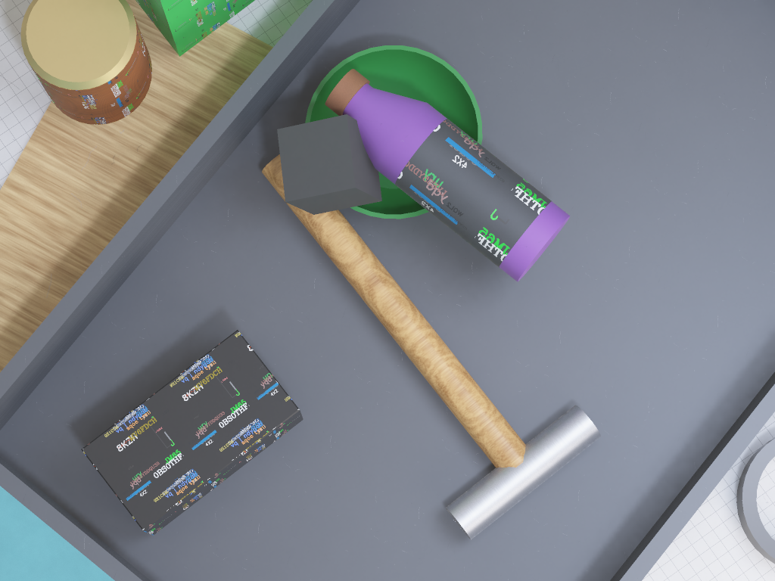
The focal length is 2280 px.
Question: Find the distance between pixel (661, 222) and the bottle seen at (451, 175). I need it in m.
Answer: 0.18 m

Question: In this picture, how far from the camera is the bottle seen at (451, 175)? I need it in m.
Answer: 1.44 m

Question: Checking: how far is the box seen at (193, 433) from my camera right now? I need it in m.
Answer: 1.45 m

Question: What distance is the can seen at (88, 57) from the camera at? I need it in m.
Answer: 1.45 m

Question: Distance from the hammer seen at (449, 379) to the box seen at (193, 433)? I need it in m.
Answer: 0.17 m

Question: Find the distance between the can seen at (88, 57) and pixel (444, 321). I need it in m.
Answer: 0.30 m

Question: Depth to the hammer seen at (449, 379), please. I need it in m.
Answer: 1.50 m

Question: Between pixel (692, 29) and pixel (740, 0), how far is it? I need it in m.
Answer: 0.04 m

